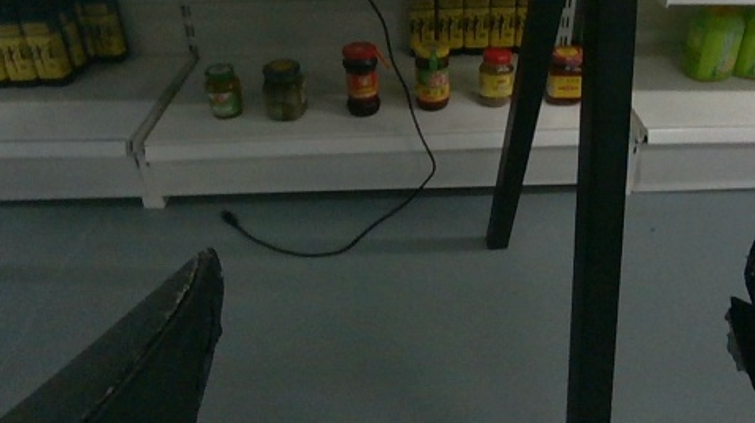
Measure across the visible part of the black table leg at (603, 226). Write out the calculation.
Real size ≈ 3.9 cm
Opposite edges: (576, 225), (622, 227)
Apparent size = √((622 - 576)² + (227 - 225)²) = 46 px
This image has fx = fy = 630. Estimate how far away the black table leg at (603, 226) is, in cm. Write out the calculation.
Depth = focal length × real size / apparent size = 630 × 3.9 / 46 = 53.4 cm
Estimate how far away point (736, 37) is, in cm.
132.8
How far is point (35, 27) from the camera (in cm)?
128.2
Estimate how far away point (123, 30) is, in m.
1.460
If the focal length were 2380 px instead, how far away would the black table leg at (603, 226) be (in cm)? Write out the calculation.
Depth = focal length × real size / apparent size = 2380 × 3.9 / 46 = 201.8 cm
